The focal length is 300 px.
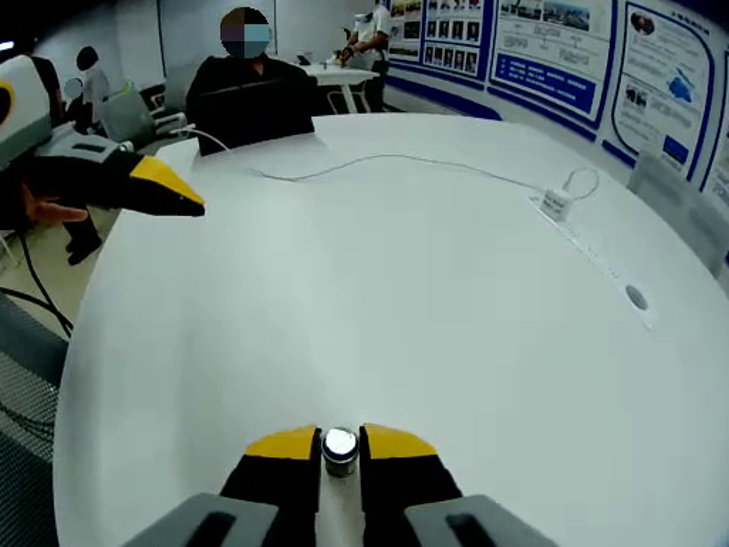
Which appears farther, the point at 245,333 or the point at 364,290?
the point at 364,290

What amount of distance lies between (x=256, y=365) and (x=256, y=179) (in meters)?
0.29

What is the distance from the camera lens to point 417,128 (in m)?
0.61

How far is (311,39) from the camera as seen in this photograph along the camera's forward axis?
10.946 feet

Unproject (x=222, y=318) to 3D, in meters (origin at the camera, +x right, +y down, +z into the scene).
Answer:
(-0.106, 0.034, 0.205)

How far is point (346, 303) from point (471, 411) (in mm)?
120

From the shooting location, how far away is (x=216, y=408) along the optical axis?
154 millimetres

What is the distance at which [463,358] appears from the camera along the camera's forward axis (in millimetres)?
195

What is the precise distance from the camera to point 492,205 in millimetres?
363

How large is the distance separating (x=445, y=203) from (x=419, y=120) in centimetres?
44.4

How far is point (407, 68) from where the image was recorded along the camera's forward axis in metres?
3.31

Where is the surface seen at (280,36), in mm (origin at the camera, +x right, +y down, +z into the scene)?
(-1105, -3423, 3155)

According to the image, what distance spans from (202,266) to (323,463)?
0.658 ft

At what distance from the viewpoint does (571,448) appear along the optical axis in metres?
0.14

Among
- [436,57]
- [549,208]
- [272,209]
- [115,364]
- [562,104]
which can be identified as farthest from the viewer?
[436,57]

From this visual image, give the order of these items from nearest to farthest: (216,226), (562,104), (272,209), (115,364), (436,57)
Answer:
(115,364) → (216,226) → (272,209) → (562,104) → (436,57)

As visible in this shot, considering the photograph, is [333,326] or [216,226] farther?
[216,226]

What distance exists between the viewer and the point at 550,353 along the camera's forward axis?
20.0 centimetres

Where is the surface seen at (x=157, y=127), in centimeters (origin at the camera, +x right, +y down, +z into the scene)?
(-159.6, -118.6, 172.7)

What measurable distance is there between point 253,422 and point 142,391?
87 millimetres

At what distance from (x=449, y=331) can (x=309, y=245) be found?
0.15 m

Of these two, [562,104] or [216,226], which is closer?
[216,226]

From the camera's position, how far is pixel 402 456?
7.9 cm
